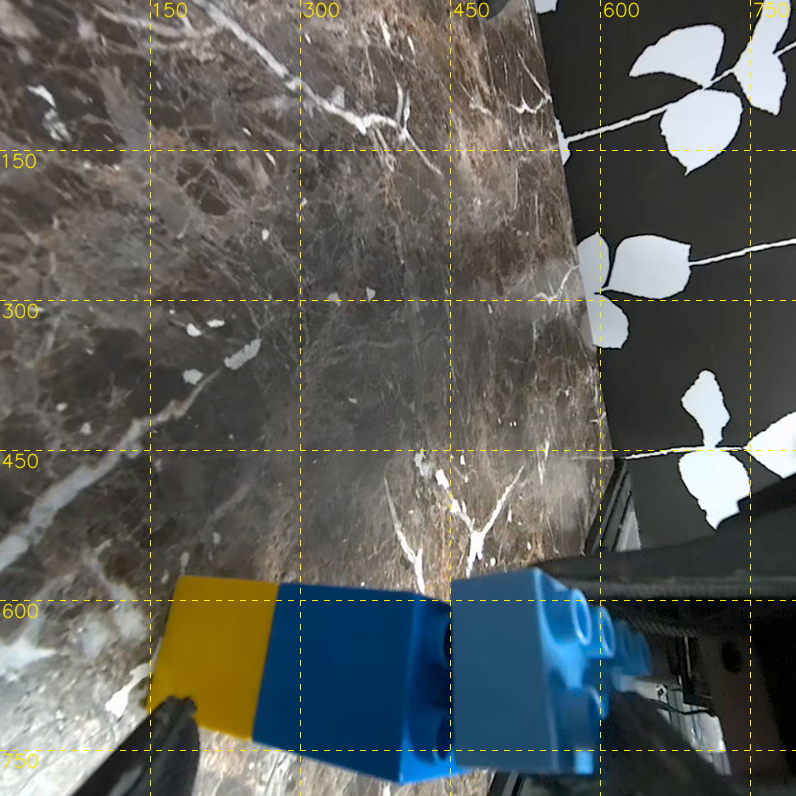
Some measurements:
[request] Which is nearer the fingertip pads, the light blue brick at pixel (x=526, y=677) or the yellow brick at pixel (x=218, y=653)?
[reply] The light blue brick is closer.
